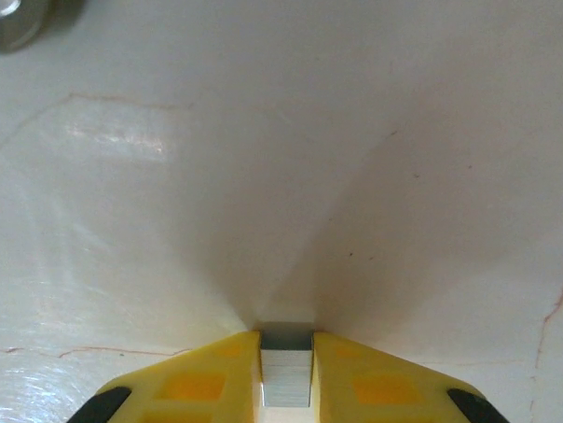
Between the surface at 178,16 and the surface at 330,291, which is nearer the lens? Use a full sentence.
The nearer to the camera, of the surface at 330,291 and the surface at 178,16, is the surface at 178,16.
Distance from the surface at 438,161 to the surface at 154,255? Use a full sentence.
The actual distance between the surface at 154,255 and the surface at 438,161 is close to 2.3 inches.
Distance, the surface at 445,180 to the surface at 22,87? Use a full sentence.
The distance separating the surface at 445,180 and the surface at 22,87 is roughly 2.8 inches.
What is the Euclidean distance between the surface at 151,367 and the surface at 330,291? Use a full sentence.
The distance of the surface at 151,367 from the surface at 330,291 is about 1.5 inches.
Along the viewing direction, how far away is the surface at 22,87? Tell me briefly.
The depth of the surface at 22,87 is 2.3 inches.
